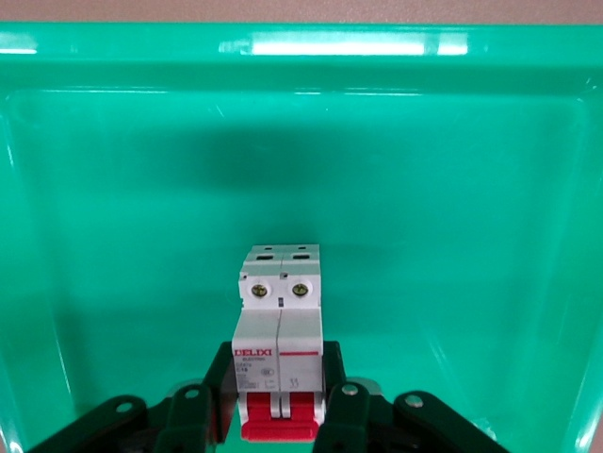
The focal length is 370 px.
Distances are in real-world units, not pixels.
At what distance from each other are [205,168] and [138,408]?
0.370ft

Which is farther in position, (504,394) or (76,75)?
(504,394)

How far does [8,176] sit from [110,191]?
51 millimetres

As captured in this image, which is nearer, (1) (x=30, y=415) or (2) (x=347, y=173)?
(2) (x=347, y=173)

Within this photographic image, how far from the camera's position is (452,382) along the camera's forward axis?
0.727 feet

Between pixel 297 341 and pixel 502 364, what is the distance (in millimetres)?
148

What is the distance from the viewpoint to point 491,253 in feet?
0.635

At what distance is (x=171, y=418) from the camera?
0.336 feet

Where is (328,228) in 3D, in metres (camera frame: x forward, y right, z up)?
(0.192, 0.013, 0.000)

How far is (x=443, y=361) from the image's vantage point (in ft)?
0.710

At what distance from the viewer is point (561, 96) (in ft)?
0.535

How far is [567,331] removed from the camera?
0.188m

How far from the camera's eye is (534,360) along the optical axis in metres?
0.207

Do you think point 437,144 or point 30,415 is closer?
point 437,144

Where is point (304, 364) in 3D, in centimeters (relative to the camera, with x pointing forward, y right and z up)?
(14.2, 0.0, -5.3)

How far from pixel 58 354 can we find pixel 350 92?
228 millimetres

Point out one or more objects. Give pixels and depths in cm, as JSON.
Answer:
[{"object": "circuit breaker", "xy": [278, 331], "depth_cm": 14.5}]

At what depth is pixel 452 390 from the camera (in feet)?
0.733
